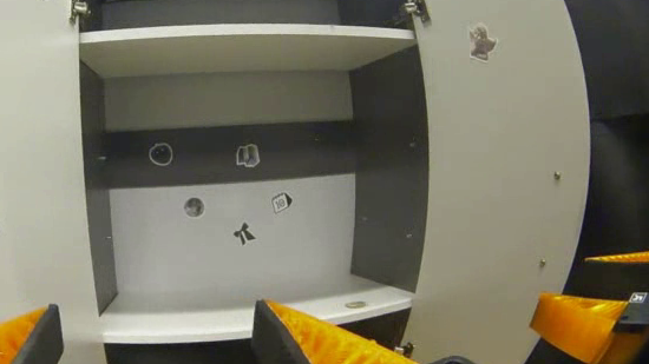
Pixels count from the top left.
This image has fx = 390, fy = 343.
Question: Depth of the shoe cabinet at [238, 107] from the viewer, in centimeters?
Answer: about 68.8 cm

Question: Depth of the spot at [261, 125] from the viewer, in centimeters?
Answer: about 71.2 cm

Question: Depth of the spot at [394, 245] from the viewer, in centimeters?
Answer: about 66.9 cm

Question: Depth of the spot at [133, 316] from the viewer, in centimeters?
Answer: about 52.7 cm

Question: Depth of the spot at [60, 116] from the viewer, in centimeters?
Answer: about 29.2 cm

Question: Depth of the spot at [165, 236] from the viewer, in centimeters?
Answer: about 67.0 cm

